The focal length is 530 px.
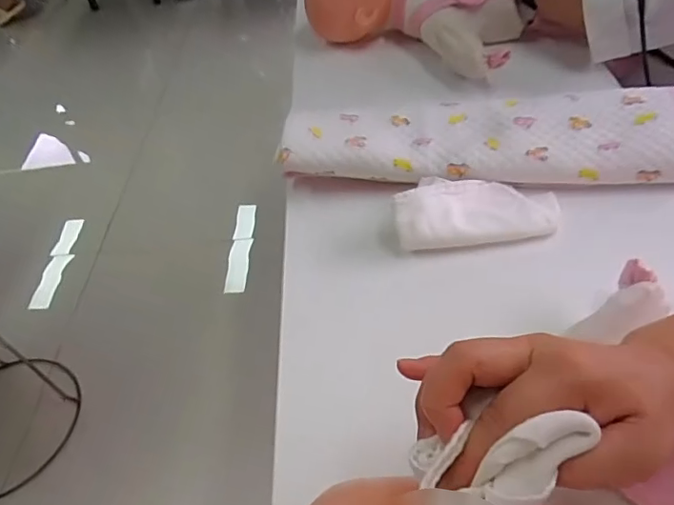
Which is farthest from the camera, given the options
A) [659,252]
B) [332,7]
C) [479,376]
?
[332,7]

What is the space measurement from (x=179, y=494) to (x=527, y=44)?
1181mm

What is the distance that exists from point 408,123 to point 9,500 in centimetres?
116.0

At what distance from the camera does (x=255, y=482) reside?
1.315 m

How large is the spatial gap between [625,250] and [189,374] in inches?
46.96

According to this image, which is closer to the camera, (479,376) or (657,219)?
(479,376)

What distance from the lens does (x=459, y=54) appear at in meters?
0.624

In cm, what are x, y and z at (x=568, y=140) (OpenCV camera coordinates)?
(22.3, -10.8, 50.4)

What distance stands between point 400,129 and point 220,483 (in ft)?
3.545

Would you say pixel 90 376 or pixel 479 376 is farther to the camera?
pixel 90 376

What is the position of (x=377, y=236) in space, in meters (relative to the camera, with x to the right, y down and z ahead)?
(0.039, -0.015, 0.501)

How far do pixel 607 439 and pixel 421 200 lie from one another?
0.298 meters

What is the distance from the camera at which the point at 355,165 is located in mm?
521

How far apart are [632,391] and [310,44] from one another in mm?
697

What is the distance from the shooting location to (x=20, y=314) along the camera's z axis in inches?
62.55

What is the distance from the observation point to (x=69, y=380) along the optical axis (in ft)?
4.223

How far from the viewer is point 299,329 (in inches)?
17.86

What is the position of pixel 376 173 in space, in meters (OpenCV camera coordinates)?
(0.039, -0.078, 0.527)

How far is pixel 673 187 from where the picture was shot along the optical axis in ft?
1.621

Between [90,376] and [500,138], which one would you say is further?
[90,376]

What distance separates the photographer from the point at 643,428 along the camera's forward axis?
0.659ft

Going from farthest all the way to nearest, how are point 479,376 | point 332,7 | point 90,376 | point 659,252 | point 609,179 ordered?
1. point 90,376
2. point 332,7
3. point 609,179
4. point 659,252
5. point 479,376

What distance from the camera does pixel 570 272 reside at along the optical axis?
0.449m
